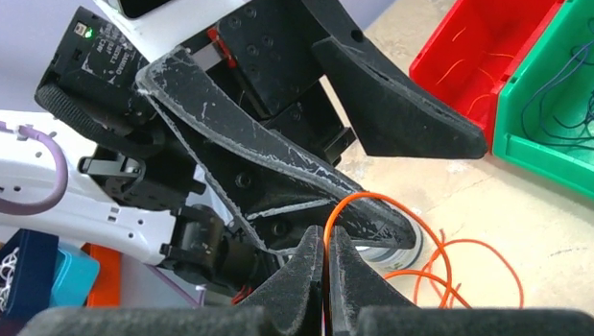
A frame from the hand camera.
<question>distance from camera to the surface at (x=237, y=137)?</question>
<answer>Depth: 16.6 cm.</answer>
<question>Is the gap between the camera and the surface at (x=217, y=288) smaller than 40 cm?</question>
<answer>no</answer>
<question>Please report the distance between the lens and the surface at (x=272, y=213).</question>
<answer>Roughly 18.5 cm from the viewpoint.</answer>
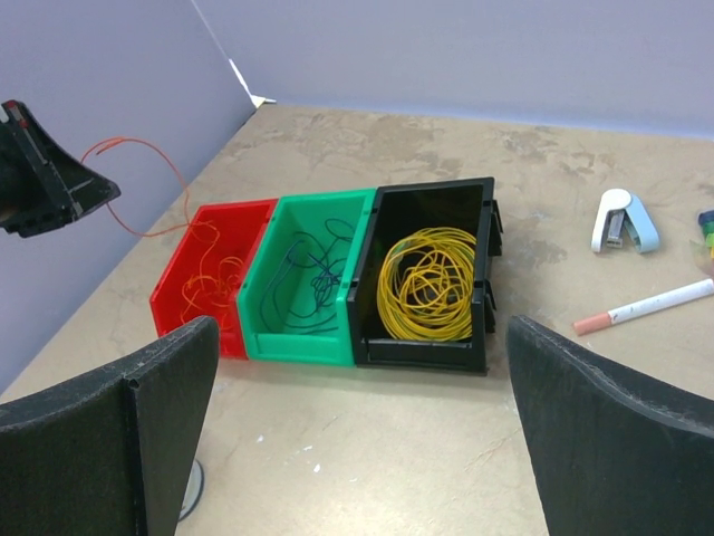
<question>distance from camera to the surface at (x=348, y=48)?</question>
<answer>Depth: 68.9 cm.</answer>
<question>Is the gap between the camera and the surface at (x=504, y=323) smaller than 30 cm?</question>
<answer>no</answer>
<question>Please report the distance between the lens and the surface at (x=128, y=246).</question>
<answer>Roughly 80.1 cm from the viewpoint.</answer>
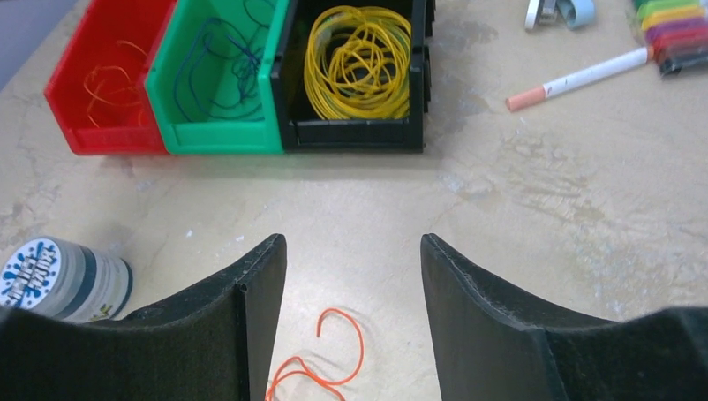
<question>distance from camera to the surface at (x=4, y=118)?</question>
<answer>Depth: 50.1 cm.</answer>
<question>Is the gap between the camera and the surface at (x=152, y=119) smaller than 50 cm?</question>
<answer>yes</answer>
<question>Please report the distance between the lens and the surface at (x=397, y=39).</question>
<answer>Roughly 37.2 cm from the viewpoint.</answer>
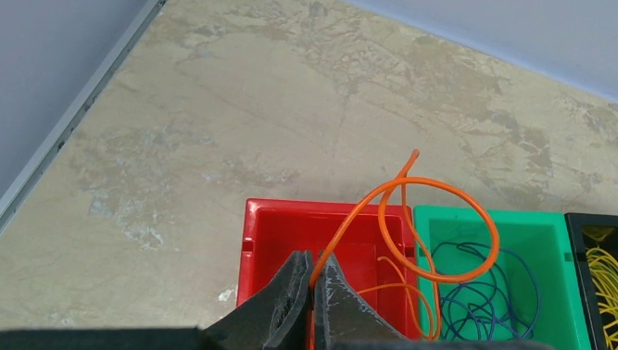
<question>distance from camera to the surface at (x=426, y=226)?</question>
<answer>Depth: 28.0 cm.</answer>
<question>Is the gap between the camera and the surface at (x=271, y=22) smaller than 100 cm?</question>
<answer>yes</answer>
<question>Please report the distance between the lens and the surface at (x=208, y=41).</question>
<answer>Roughly 43.3 cm from the viewpoint.</answer>
